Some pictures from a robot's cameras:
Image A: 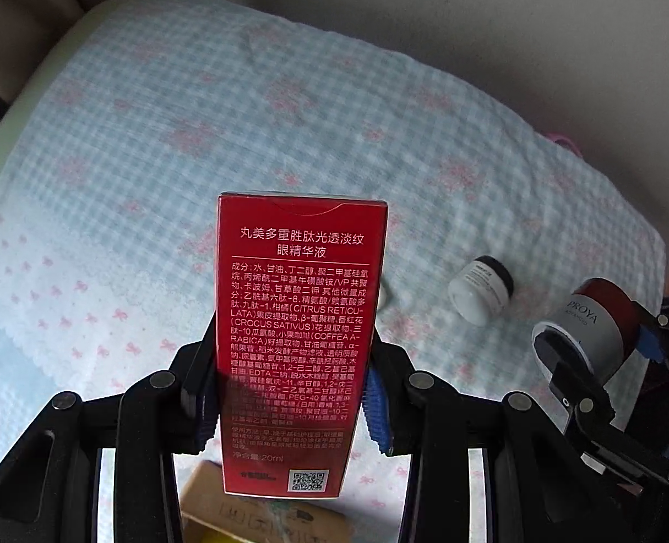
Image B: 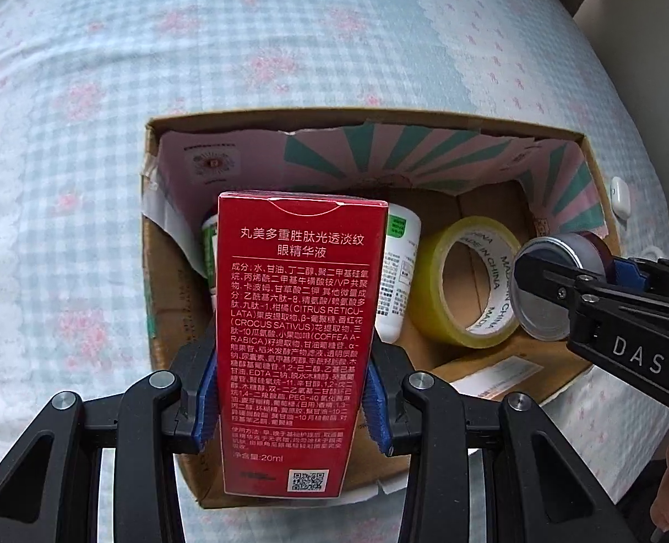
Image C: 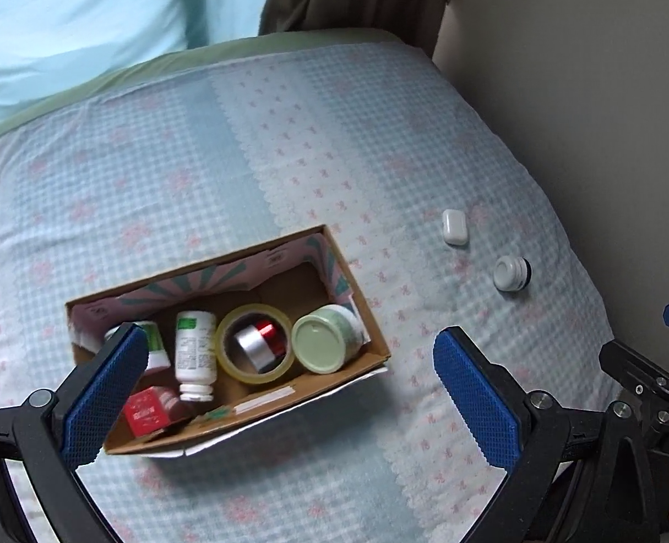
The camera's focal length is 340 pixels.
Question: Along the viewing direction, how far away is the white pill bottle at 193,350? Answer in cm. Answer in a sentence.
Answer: The range from the camera to the white pill bottle at 193,350 is 35.0 cm.

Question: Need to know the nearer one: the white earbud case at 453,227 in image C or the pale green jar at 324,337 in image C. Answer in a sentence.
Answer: Between the white earbud case at 453,227 in image C and the pale green jar at 324,337 in image C, the one that comes first in depth is the pale green jar.

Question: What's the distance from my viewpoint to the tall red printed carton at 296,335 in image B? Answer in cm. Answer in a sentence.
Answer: The tall red printed carton at 296,335 in image B is at a depth of 8.7 cm.

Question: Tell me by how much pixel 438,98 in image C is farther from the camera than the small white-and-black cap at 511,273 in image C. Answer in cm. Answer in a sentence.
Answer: The distance from the camera to pixel 438,98 in image C exceeds that to the small white-and-black cap at 511,273 in image C by 17.2 cm.

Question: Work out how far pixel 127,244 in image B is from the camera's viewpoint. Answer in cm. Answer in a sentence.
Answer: Measured from the camera, pixel 127,244 in image B is 20.1 cm away.

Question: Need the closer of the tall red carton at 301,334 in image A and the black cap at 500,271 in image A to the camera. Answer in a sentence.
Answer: The tall red carton at 301,334 in image A and the black cap at 500,271 in image A differ in depth, and the closer of them is the tall red carton.

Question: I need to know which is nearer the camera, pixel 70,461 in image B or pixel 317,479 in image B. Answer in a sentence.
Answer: Out of pixel 70,461 in image B and pixel 317,479 in image B, closest to the camera is pixel 70,461 in image B.

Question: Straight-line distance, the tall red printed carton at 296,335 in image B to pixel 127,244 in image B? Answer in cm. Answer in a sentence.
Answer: The tall red printed carton at 296,335 in image B and pixel 127,244 in image B are 17.6 cm apart.

